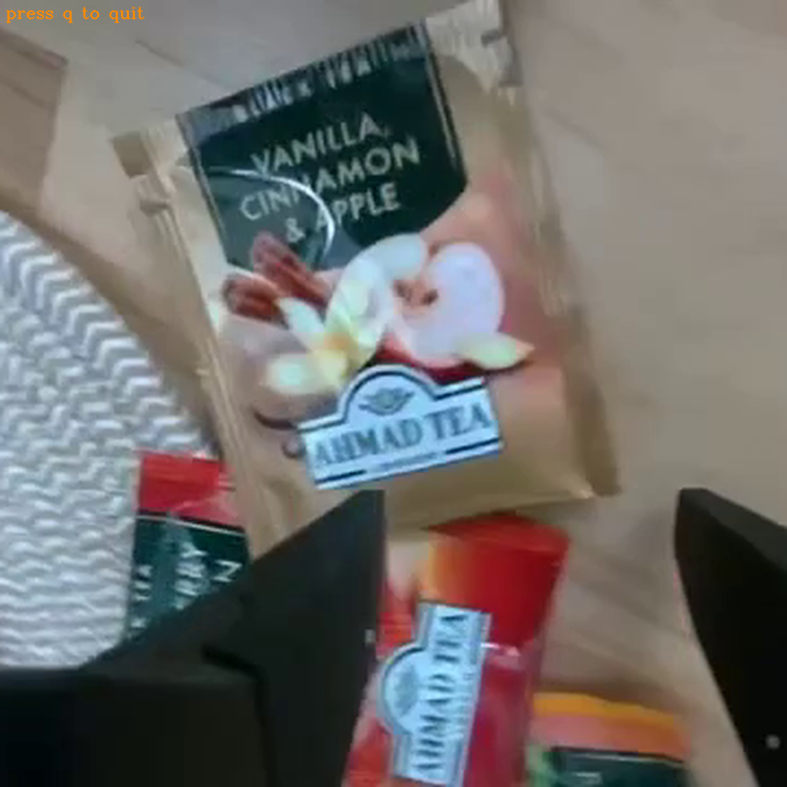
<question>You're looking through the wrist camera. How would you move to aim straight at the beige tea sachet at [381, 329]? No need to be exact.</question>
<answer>3 centimeters left / 2 centimeters up</answer>
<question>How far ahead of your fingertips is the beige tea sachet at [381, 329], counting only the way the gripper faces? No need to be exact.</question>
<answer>Approx. 2 centimeters</answer>
